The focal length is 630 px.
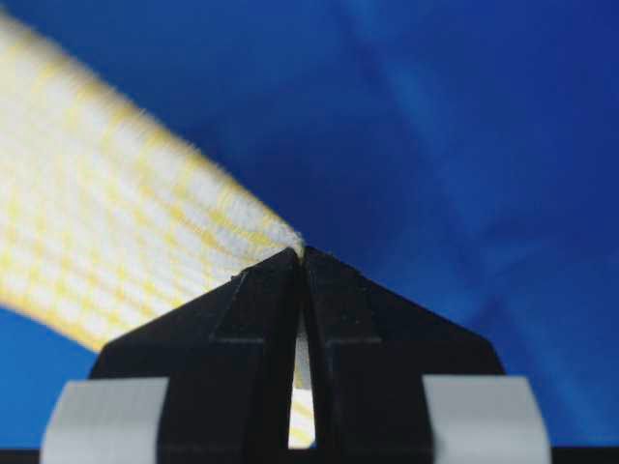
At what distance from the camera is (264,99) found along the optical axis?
299 millimetres

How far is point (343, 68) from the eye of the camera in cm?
29.9

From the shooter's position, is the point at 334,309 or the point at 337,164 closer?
the point at 334,309

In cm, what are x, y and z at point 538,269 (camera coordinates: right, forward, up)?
(10.2, 27.6, -1.2)

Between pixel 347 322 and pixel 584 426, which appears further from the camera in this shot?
pixel 584 426

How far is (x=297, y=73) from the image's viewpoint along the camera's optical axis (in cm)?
30.0

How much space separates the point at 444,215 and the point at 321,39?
0.103 meters

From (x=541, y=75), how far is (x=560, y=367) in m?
0.134

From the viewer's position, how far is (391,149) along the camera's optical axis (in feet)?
0.951

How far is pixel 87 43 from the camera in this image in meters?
0.309

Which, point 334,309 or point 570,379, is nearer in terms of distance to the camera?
point 334,309

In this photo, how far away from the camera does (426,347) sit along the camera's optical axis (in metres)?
0.084

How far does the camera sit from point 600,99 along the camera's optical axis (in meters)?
0.292

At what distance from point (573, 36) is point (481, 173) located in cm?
8.3

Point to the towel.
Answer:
(117, 243)

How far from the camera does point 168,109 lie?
0.986ft

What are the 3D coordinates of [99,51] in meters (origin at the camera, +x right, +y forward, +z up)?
(-0.101, 0.308, 0.093)

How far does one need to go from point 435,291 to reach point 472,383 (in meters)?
0.202
